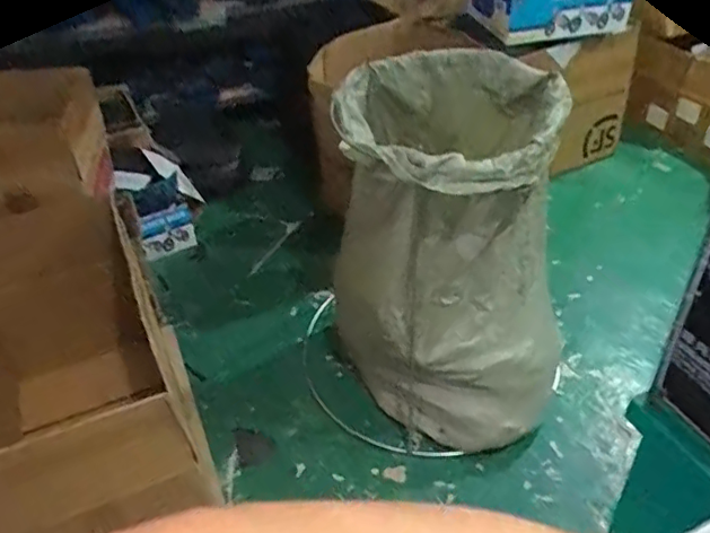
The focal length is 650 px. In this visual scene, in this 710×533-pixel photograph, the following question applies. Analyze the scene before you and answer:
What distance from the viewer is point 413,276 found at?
1447 mm

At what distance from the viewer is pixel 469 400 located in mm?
1611

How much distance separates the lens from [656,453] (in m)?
0.516

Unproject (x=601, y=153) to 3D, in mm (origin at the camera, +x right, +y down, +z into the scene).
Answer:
(1017, -469, 2685)

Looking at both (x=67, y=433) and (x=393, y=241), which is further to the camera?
(x=393, y=241)

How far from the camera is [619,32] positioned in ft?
7.549

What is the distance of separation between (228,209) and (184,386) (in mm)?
661

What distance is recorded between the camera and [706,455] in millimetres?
477

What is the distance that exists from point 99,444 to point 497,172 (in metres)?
0.901

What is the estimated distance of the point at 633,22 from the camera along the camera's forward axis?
231.0 cm

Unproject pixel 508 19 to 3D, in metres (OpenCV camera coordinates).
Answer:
(0.503, -0.807, 2.127)

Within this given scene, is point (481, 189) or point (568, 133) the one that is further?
point (568, 133)

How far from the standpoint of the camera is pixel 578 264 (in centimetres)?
218.3

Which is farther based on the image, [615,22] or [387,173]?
[615,22]

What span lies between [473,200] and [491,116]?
0.372m

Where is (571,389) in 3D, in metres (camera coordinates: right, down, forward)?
(0.601, 0.340, 1.803)

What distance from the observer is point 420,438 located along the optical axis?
167.9 cm

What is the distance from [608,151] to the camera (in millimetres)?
2726

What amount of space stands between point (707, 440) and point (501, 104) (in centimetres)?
126.4

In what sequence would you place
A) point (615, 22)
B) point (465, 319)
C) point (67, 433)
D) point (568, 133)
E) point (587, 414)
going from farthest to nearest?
point (568, 133) → point (615, 22) → point (587, 414) → point (465, 319) → point (67, 433)

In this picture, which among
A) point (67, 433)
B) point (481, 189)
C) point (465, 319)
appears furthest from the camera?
point (465, 319)

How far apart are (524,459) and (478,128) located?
849 millimetres

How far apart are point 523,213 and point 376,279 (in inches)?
14.60
